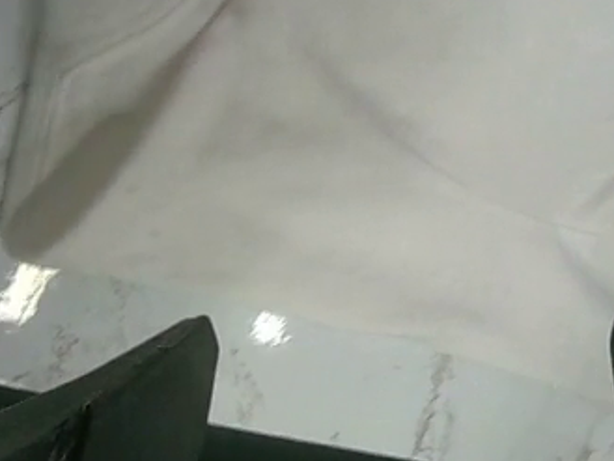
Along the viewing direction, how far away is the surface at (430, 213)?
11.4 in
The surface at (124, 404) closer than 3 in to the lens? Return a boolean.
False
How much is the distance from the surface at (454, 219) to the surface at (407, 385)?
3.4 in
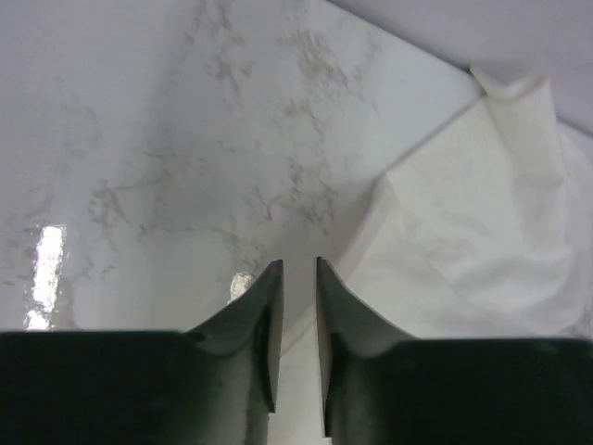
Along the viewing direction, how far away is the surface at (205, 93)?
6.3 in
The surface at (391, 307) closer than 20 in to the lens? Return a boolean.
True
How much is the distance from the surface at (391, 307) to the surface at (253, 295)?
5.6 in
